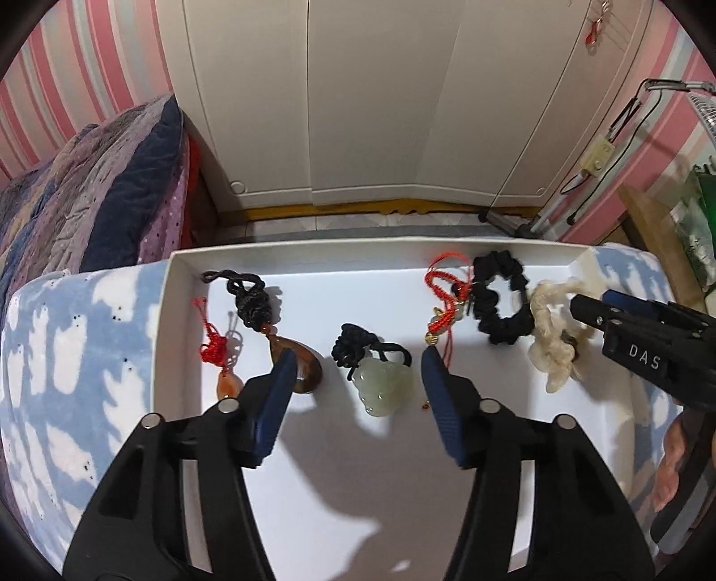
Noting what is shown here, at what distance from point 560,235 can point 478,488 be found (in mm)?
1545

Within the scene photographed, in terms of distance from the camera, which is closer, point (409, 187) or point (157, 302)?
point (157, 302)

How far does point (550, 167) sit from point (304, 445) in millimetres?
1338

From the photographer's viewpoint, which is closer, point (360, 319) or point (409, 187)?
point (360, 319)

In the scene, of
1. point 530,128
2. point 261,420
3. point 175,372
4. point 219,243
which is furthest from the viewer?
point 219,243

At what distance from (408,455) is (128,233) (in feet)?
2.109

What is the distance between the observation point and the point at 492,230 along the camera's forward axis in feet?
4.014

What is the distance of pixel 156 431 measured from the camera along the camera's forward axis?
0.181 ft

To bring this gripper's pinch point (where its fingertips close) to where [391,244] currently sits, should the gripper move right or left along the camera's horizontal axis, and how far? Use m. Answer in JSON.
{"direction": "right", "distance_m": 0.020}

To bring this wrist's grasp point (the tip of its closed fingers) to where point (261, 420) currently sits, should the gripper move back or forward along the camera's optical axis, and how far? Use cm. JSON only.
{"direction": "back", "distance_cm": 6.1}

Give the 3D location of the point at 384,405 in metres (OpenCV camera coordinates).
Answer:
(0.015, 0.067, 0.143)

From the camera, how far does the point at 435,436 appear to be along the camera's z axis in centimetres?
14.4

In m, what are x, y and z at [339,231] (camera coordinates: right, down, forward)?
(-0.075, -0.223, 1.126)

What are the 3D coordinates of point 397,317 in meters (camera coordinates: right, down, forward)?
(0.025, 0.020, 0.174)

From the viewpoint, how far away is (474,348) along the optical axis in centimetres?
17.0

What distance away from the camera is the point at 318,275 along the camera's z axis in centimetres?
18.0

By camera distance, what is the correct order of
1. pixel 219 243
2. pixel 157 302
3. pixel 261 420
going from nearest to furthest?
pixel 261 420 < pixel 157 302 < pixel 219 243

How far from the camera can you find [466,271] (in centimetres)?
19.1

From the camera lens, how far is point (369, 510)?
0.122 metres

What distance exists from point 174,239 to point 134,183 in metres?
0.190

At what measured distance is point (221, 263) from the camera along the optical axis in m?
0.155

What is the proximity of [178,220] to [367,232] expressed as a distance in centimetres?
74.9

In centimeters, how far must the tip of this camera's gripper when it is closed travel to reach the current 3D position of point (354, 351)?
1.8

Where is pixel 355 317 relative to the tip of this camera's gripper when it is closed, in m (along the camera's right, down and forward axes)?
(-0.001, -0.015, 0.041)

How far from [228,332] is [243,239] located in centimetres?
101.6

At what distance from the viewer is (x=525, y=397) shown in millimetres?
158

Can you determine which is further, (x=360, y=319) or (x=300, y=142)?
(x=300, y=142)
